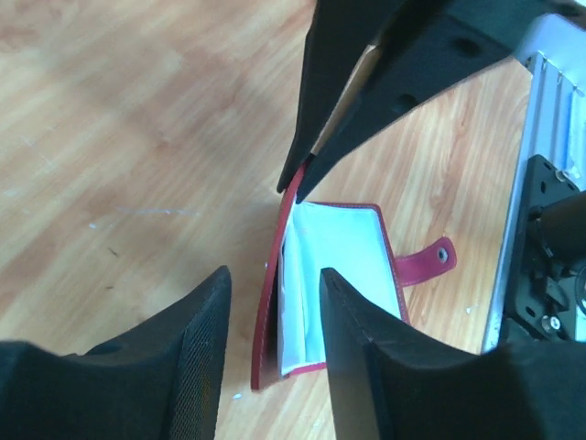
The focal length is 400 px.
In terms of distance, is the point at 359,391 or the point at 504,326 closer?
the point at 359,391

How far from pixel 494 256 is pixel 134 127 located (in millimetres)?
298

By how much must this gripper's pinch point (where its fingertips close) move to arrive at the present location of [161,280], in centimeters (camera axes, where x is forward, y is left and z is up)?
(5.5, 6.3, -1.2)

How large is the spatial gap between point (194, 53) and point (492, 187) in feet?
0.940

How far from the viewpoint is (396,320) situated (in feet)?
0.305

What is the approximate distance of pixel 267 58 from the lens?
0.994 ft

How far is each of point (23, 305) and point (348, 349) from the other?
0.161 metres

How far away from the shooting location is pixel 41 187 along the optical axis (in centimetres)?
19.4

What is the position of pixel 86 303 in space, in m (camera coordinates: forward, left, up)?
(0.184, 0.099, -0.040)

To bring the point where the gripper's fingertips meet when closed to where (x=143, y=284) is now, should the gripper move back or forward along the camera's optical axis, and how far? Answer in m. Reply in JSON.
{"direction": "forward", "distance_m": 0.050}

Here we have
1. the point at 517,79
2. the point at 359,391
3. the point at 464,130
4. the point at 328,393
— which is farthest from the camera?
the point at 517,79

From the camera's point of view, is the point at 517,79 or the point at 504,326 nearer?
the point at 504,326

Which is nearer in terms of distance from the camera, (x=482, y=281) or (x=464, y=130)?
(x=482, y=281)

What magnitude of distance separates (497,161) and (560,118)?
0.179 m

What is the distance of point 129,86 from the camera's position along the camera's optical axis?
239 millimetres

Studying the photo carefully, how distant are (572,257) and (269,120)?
275 millimetres

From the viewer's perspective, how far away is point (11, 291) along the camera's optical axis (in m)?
0.172

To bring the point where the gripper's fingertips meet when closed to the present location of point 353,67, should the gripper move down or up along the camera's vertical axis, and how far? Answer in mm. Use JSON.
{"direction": "up", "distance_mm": 68}

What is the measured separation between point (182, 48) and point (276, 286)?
0.191 meters

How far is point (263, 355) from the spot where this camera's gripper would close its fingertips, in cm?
3.8

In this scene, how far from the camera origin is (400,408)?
2.14 inches

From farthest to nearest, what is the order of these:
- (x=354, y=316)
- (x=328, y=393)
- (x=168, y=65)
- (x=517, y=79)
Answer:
1. (x=517, y=79)
2. (x=168, y=65)
3. (x=328, y=393)
4. (x=354, y=316)

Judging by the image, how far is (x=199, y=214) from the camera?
0.748 feet

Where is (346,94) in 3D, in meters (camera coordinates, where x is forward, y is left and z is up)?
(0.142, -0.019, 0.044)

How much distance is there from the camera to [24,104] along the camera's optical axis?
0.673 ft

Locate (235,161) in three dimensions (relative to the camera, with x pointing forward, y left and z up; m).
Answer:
(0.254, 0.037, 0.037)

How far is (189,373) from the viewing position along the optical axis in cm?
7.0
